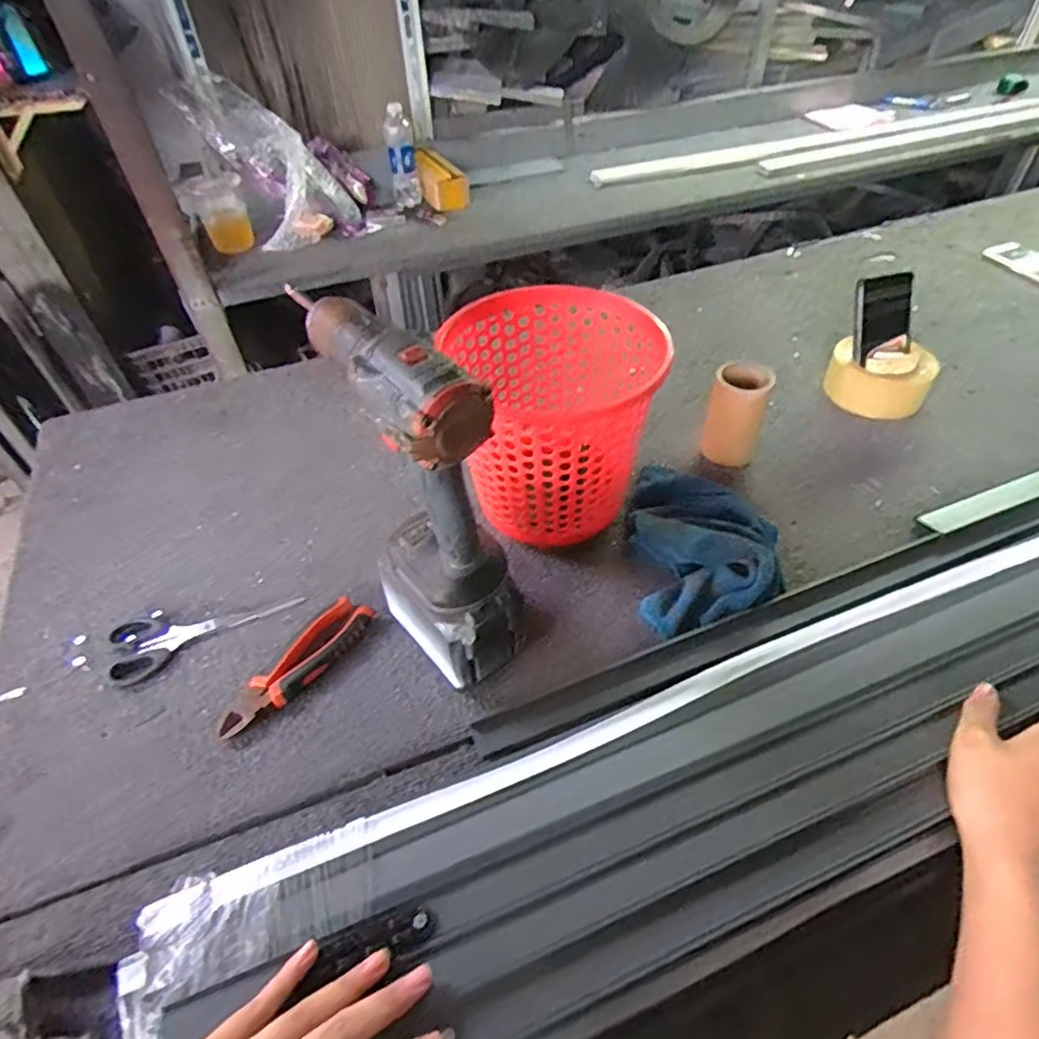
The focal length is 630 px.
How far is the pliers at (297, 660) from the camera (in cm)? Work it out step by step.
Opposite edges: (220, 740), (364, 605)
Real size parallel to the image plane ≈ 16.9 cm
Apparent size = √((364 - 220)² + (740 - 605)²) = 197 px
Distance = focal length · real size / apparent size = 630 · 16.9 / 197 = 54.0 cm
